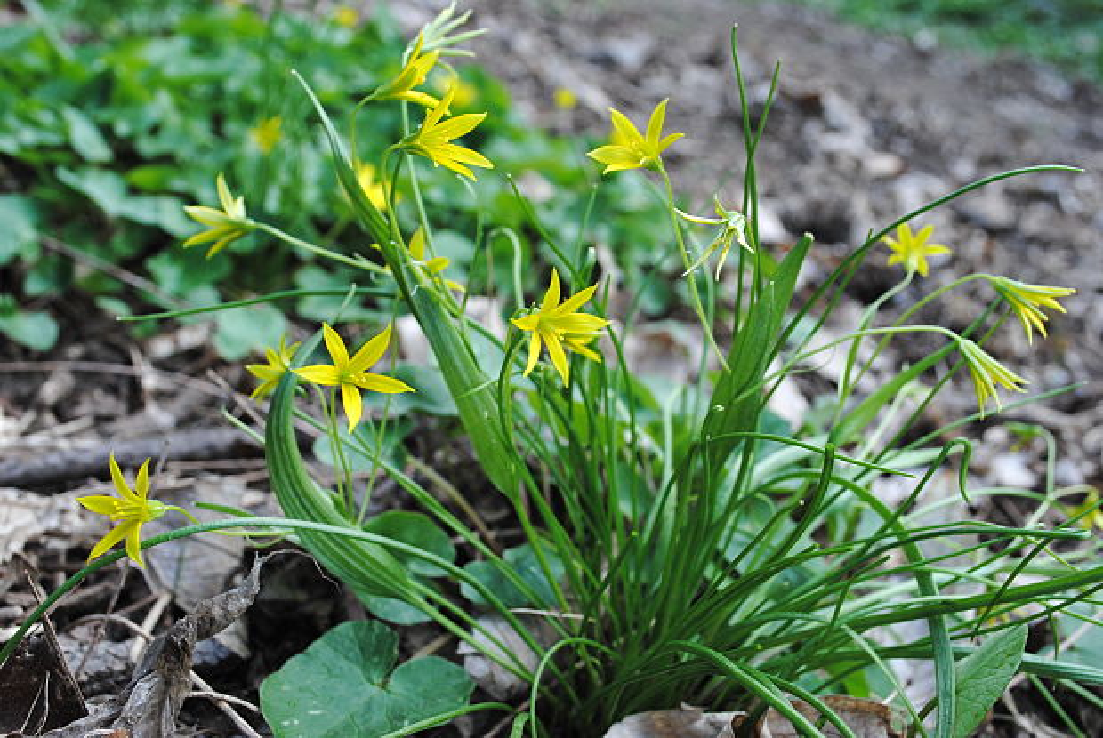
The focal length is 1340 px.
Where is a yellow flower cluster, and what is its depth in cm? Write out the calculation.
Pixel: (561, 328)
Edges: (527, 376), (587, 287)
Size in pixels = sqrt((587 - 527)**2 + (376 - 287)**2) = 107 px
Physical size ~ 2.3 cm
Depth = focal length * physical size / size in pixels = 1340 * 2.3 / 107 = 28.8 cm
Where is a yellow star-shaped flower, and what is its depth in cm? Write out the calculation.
Pixel: (353, 372)
Edges: (303, 367), (413, 390)
Size in pixels = sqrt((413 - 303)**2 + (390 - 367)**2) = 112 px
Physical size ~ 2.4 cm
Depth = focal length * physical size / size in pixels = 1340 * 2.4 / 112 = 28.7 cm
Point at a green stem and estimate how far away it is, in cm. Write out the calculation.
Pixel: (255, 301)
Edges: (116, 319), (394, 290)
Size in pixels = sqrt((394 - 116)**2 + (319 - 290)**2) = 280 px
Physical size ~ 6.4 cm
Depth = focal length * physical size / size in pixels = 1340 * 6.4 / 280 = 30.6 cm
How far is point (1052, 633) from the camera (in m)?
0.386
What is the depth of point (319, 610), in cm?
36.8
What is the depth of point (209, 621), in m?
0.295
